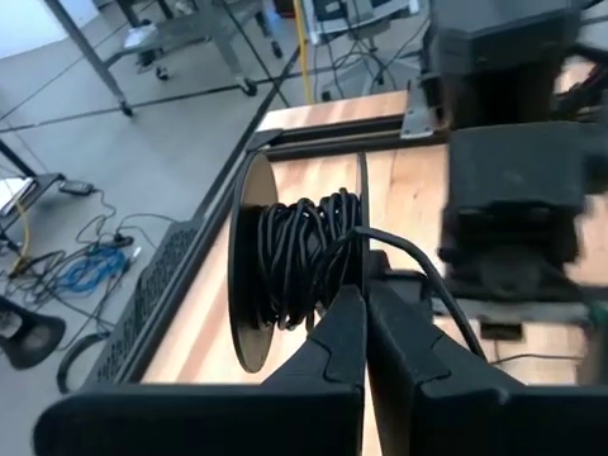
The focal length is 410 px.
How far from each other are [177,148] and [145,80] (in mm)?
1546

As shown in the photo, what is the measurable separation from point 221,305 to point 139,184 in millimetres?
2170

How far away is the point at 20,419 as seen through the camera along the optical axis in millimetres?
1594

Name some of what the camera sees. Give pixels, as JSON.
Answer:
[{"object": "cord", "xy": [418, 255]}]

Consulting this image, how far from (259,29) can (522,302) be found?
11.852ft

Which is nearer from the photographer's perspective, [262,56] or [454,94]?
[454,94]

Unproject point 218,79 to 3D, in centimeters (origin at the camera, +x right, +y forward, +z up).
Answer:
(-66.6, 326.4, 116.5)

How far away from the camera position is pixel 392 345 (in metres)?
0.073

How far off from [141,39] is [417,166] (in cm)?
323.8

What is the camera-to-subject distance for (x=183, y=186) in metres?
2.338

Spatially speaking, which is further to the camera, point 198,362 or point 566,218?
point 198,362

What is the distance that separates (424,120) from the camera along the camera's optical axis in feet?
2.151

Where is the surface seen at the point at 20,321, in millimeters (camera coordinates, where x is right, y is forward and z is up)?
(-1206, 1808, -398)

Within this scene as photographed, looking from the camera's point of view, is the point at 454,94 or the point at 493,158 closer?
the point at 493,158

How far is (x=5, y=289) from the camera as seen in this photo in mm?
2223

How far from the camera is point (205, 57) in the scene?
3703 millimetres

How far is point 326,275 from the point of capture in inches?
4.82

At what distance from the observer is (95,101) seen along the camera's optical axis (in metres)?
3.676
